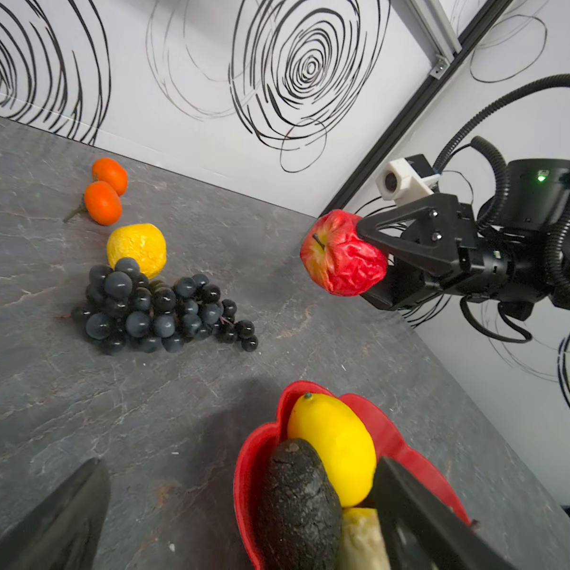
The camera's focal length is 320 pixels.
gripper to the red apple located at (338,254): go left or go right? right
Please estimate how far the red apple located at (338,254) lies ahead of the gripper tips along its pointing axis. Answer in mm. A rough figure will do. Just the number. 193
